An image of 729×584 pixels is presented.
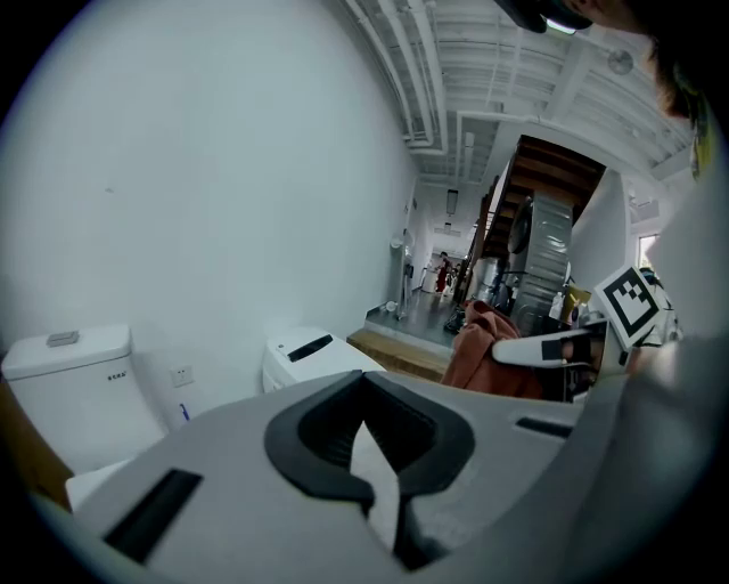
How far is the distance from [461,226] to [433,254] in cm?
109.4

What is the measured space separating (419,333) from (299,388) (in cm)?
188.9

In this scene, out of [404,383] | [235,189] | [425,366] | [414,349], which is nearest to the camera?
[404,383]

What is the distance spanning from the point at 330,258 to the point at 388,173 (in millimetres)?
1213

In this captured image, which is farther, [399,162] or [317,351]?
[399,162]

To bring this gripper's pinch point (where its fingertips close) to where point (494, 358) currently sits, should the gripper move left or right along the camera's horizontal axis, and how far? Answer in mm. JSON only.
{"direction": "right", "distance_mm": 137}

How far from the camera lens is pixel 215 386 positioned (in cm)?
54.0

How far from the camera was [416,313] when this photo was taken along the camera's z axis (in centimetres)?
247.9

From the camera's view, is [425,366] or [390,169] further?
[390,169]

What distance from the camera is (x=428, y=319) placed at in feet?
7.513

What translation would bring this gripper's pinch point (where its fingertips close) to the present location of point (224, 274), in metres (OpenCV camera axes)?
(-0.519, -0.110, 0.424)

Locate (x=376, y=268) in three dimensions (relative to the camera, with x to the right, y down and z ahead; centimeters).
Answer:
(14.1, -22.9, 184.8)

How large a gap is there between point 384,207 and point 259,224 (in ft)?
4.517

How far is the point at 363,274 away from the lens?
63.24 inches

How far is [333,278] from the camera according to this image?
1.187 metres

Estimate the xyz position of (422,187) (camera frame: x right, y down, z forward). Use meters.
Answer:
(1.141, -1.991, 2.972)

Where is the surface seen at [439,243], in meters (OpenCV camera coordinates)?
(2.053, -1.254, 4.364)

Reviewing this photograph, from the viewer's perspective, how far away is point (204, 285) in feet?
1.546

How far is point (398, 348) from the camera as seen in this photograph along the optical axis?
5.150 ft

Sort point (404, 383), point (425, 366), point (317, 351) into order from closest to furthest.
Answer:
point (404, 383)
point (317, 351)
point (425, 366)

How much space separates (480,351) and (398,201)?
2.211 metres

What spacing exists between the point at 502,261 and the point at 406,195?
5.468 ft

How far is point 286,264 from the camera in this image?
2.604 feet

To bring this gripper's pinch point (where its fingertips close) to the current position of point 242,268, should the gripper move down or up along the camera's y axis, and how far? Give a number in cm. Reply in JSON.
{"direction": "up", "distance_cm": 13.6}

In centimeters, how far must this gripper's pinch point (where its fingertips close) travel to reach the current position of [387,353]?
145.6

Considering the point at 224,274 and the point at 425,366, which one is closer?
the point at 224,274

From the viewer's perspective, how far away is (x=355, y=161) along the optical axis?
106.1 cm
